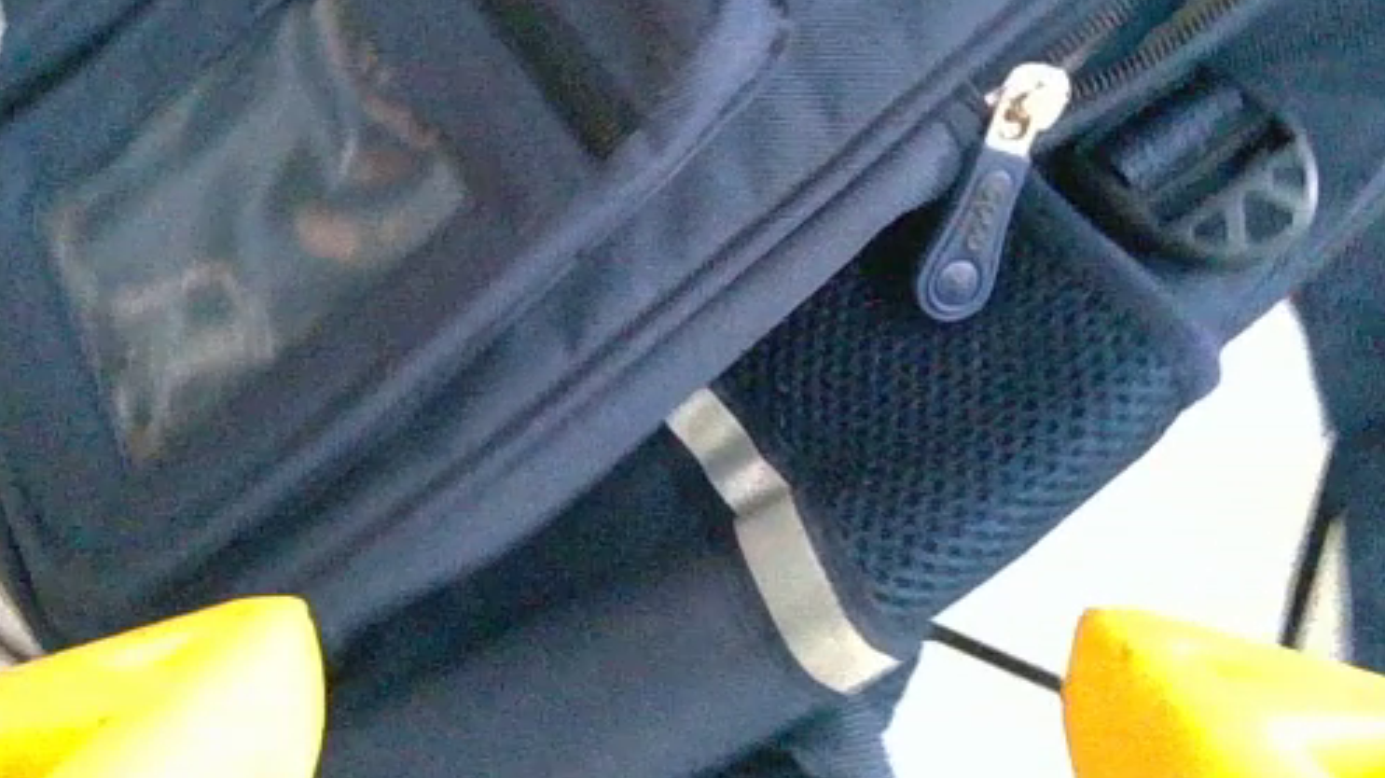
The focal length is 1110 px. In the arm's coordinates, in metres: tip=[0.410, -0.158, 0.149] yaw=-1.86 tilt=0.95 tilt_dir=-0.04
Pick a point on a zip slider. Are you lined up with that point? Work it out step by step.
Zip slider: pixel (955, 278)
Going straight down, the gripper lands at: (925, 735)
Error right in the image ≈ 0.021 m
Error up in the image ≈ 0.067 m
Image right, in the arm's axes = (cos(yaw), sin(yaw)) = (cos(-1.86), sin(-1.86)) = (-0.285, -0.958)
Image up, in the arm's axes = (-sin(yaw), cos(yaw)) = (0.958, -0.285)
Move = error right × image right + error up × image up = 0.021 × (-0.285, -0.958) + 0.067 × (0.958, -0.285) = (0.058, -0.039) m
Target = tip + move = (0.410, -0.158) + (0.058, -0.039) = (0.468, -0.197) m
Length of the move = √(0.058² + (-0.039)²) = 0.070 m
Lined up (within 0.02 m)? 0.070 ≥ 0.02, so no
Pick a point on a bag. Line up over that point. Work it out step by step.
Bag: pixel (491, 68)
Going straight down, the gripper lands at: (925, 735)
Error right in the image ≈ -0.053 m
Error up in the image ≈ 0.106 m
Image right, in the arm's axes = (cos(yaw), sin(yaw)) = (cos(-1.86), sin(-1.86)) = (-0.285, -0.958)
Image up, in the arm's axes = (-sin(yaw), cos(yaw)) = (0.958, -0.285)
Move = error right × image right + error up × image up = -0.053 × (-0.285, -0.958) + 0.106 × (0.958, -0.285) = (0.117, 0.021) m
Target = tip + move = (0.410, -0.158) + (0.117, 0.021) = (0.527, -0.137) m
Length of the move = √(0.117² + 0.021²) = 0.119 m
Lined up before the move (within 0.02 m)? 0.119 ≥ 0.02, so no
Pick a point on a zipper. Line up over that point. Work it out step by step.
Zipper: pixel (1168, 12)
Going straight down, the gripper lands at: (925, 735)
Error right in the image ≈ 0.060 m
Error up in the image ≈ 0.110 m
Image right, in the arm's axes = (cos(yaw), sin(yaw)) = (cos(-1.86), sin(-1.86)) = (-0.285, -0.958)
Image up, in the arm's axes = (-sin(yaw), cos(yaw)) = (0.958, -0.285)
Move = error right × image right + error up × image up = 0.060 × (-0.285, -0.958) + 0.110 × (0.958, -0.285) = (0.088, -0.089) m
Target = tip + move = (0.410, -0.158) + (0.088, -0.089) = (0.498, -0.247) m
Length of the move = √(0.088² + (-0.089)²) = 0.125 m
Lined up before the move (within 0.02 m)? 0.125 ≥ 0.02, so no
